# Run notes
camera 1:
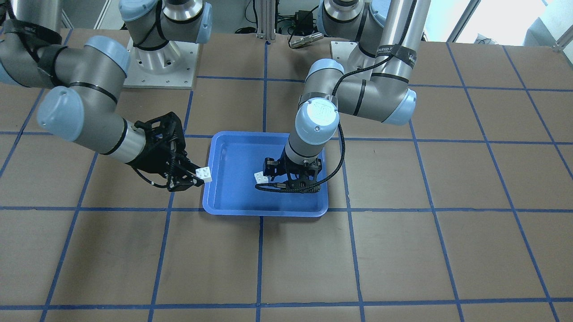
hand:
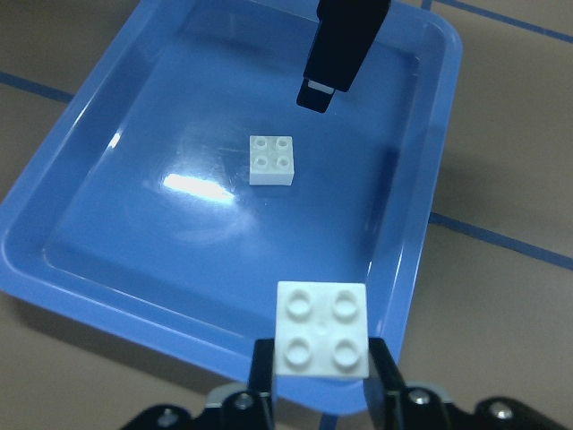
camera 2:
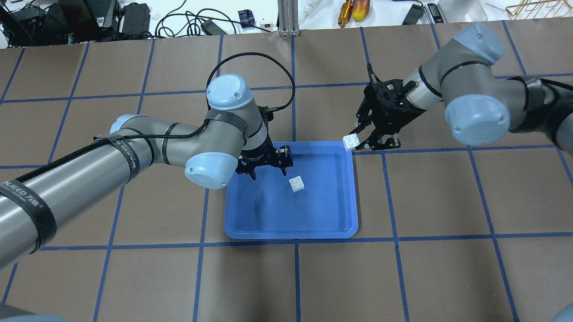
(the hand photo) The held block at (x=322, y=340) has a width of 3.1 centimeters.
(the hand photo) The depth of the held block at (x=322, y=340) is 14.1 centimeters.
